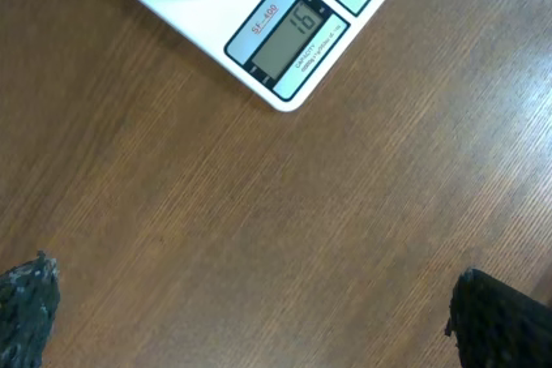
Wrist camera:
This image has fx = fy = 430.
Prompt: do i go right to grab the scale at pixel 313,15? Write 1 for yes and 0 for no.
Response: 1

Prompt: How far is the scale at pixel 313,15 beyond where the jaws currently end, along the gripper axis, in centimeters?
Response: 21.7 centimeters more.

